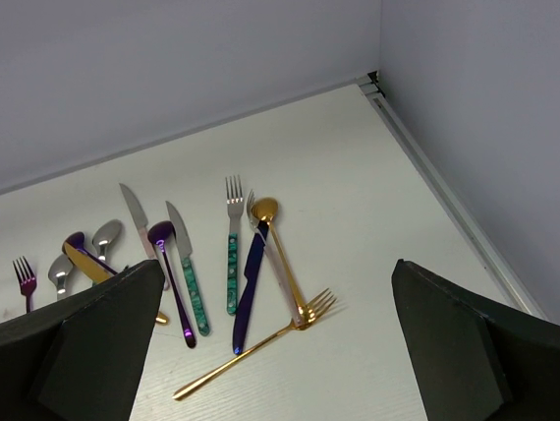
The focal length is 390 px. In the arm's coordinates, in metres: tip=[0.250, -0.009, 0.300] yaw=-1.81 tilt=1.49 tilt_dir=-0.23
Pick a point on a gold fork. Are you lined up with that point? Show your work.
Gold fork: at (322, 302)
Where the gripper would land if it went straight down: (328, 412)
Offset right in the picture ≈ 0.002 m
Offset up in the picture ≈ 0.119 m
Picture right, in the arm's axes = (cos(yaw), sin(yaw)) = (cos(-1.81), sin(-1.81)) = (-0.237, -0.972)
Picture up, in the arm's axes = (-sin(yaw), cos(yaw)) = (0.972, -0.237)
Move = offset right · picture right + offset up · picture up = 0.002 · (-0.237, -0.972) + 0.119 · (0.972, -0.237) = (0.115, -0.030) m
Target = tip + move = (0.250, -0.009) + (0.115, -0.030) = (0.365, -0.039) m
Distance to move = √(0.115² + (-0.030)²) = 0.119 m
Lined up (within 0.02 m)? 0.119 ≥ 0.02, so no
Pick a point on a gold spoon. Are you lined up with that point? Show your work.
Gold spoon: at (265, 209)
Where the gripper would land if it went straight down: (328, 412)
Offset right in the picture ≈ -0.068 m
Offset up in the picture ≈ 0.262 m
Picture right, in the arm's axes = (cos(yaw), sin(yaw)) = (cos(-1.81), sin(-1.81)) = (-0.237, -0.972)
Picture up, in the arm's axes = (-sin(yaw), cos(yaw)) = (0.972, -0.237)
Move = offset right · picture right + offset up · picture up = -0.068 · (-0.237, -0.972) + 0.262 · (0.972, -0.237) = (0.271, 0.004) m
Target = tip + move = (0.250, -0.009) + (0.271, 0.004) = (0.521, -0.005) m
Distance to move = √(0.271² + 0.004²) = 0.271 m
Lined up (within 0.02 m)? 0.271 ≥ 0.02, so no
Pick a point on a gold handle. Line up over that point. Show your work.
Gold handle: at (183, 392)
Where the gripper would land if it went straight down: (328, 412)
Offset right in the picture ≈ -0.159 m
Offset up in the picture ≈ 0.023 m
Picture right, in the arm's axes = (cos(yaw), sin(yaw)) = (cos(-1.81), sin(-1.81)) = (-0.237, -0.972)
Picture up, in the arm's axes = (-sin(yaw), cos(yaw)) = (0.972, -0.237)
Move = offset right · picture right + offset up · picture up = -0.159 · (-0.237, -0.972) + 0.023 · (0.972, -0.237) = (0.060, 0.149) m
Target = tip + move = (0.250, -0.009) + (0.060, 0.149) = (0.310, 0.140) m
Distance to move = √(0.060² + 0.149²) = 0.161 m
Lined up to begin with (within 0.02 m)? 0.161 ≥ 0.02, so no
